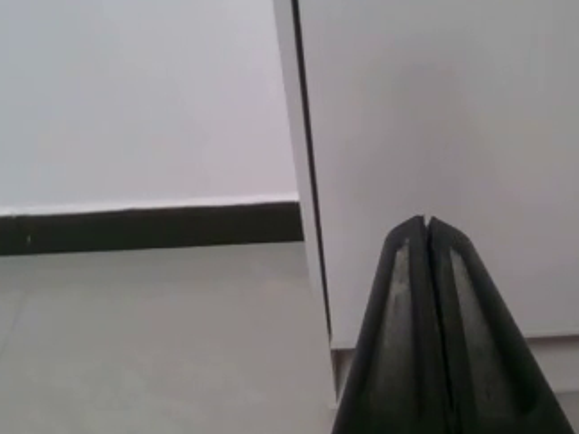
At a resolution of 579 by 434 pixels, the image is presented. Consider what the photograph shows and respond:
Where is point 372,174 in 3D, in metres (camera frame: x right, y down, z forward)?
(0.046, -0.023, 0.317)

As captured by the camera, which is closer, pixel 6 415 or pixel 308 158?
pixel 308 158

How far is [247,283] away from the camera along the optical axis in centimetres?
63.3

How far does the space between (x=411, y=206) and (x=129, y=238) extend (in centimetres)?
41.4

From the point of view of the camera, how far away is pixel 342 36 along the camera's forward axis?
0.262 metres

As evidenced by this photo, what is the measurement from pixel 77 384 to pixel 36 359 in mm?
55

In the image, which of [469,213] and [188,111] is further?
[188,111]

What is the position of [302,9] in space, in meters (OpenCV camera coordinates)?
(0.007, -0.087, 0.255)

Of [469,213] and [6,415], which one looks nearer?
[469,213]

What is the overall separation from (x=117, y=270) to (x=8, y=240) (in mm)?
119

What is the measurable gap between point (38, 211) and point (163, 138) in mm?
172

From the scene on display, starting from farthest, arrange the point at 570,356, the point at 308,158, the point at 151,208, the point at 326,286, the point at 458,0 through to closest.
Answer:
the point at 151,208, the point at 570,356, the point at 326,286, the point at 308,158, the point at 458,0

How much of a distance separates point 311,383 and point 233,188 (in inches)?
8.53

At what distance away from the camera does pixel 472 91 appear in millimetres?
279

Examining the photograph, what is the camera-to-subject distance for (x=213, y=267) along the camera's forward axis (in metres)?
0.651

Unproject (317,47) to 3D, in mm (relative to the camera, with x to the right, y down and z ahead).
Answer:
(13, -75, 267)

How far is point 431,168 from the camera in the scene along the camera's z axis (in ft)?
1.028

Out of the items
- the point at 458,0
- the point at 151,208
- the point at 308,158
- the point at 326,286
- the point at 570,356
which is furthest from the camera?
the point at 151,208

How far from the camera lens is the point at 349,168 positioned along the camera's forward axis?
12.37 inches

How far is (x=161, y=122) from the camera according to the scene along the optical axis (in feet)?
1.896

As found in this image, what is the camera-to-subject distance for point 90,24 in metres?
0.519

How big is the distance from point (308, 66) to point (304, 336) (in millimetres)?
367

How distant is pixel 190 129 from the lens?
0.582 m
